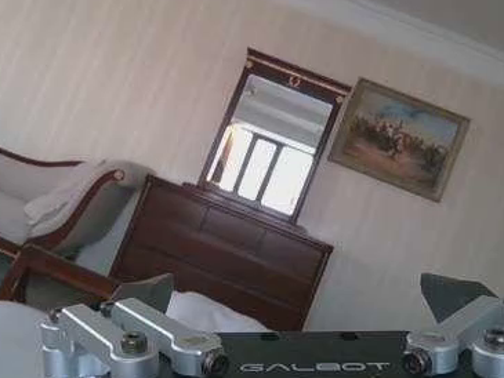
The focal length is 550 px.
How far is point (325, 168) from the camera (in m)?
3.691
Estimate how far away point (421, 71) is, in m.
3.743
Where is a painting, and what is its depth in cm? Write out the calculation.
Location: (396, 138)
Edges: (344, 119), (453, 160)
Apparent size = √((453 - 344)² + (160 - 119)²) = 116 px
Real size ≈ 78.5 cm
Distance from the camera = focal length × real size / apparent size = 550 × 78.5 / 116 = 372.2 cm
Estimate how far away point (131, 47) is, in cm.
375.1
